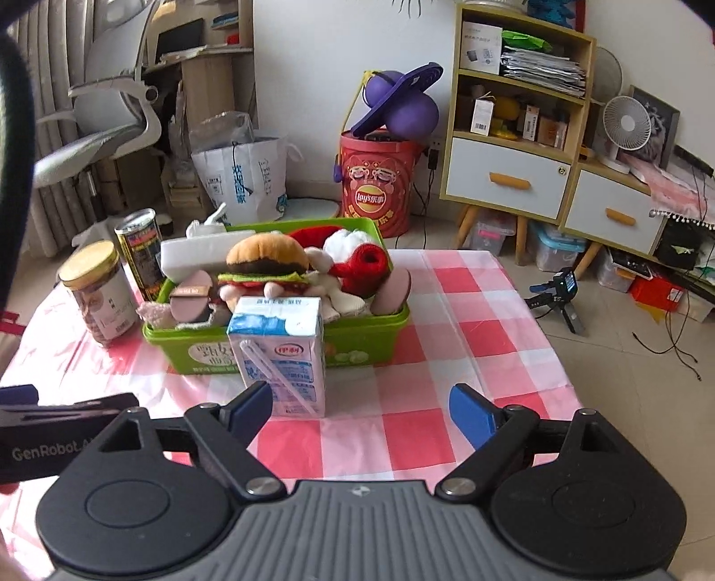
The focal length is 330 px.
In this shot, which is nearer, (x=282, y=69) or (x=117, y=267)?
(x=117, y=267)

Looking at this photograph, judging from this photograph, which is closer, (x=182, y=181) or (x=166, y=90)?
(x=166, y=90)

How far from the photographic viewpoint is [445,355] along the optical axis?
34.2 cm

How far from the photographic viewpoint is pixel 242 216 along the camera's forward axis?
3.724 ft

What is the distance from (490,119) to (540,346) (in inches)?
28.51

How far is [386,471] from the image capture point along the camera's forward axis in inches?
9.65

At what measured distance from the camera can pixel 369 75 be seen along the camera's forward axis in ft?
2.811

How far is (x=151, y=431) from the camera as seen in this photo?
68 mm

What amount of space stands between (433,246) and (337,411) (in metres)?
0.896

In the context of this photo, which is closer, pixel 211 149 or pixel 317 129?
pixel 211 149

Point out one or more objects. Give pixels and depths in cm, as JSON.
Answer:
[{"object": "red sock roll", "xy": [364, 266], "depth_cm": 31.5}, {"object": "plush burger", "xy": [266, 257], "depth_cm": 24.8}, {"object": "white foam block", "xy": [196, 253], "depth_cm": 29.2}, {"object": "milk carton", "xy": [283, 358], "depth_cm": 23.4}, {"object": "tall dark can", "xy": [140, 253], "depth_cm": 31.2}, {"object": "gold-lidded jar", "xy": [100, 293], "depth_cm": 29.3}]

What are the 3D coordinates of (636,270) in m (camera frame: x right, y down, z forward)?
(0.950, -0.138, 0.849)

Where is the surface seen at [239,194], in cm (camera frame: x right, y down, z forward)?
(-42.7, -41.1, 107.9)

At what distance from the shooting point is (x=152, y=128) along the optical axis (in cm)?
86.7

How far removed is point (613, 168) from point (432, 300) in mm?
944

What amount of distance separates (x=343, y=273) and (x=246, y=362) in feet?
0.414

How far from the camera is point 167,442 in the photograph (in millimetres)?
76

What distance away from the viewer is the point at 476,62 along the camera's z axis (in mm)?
674
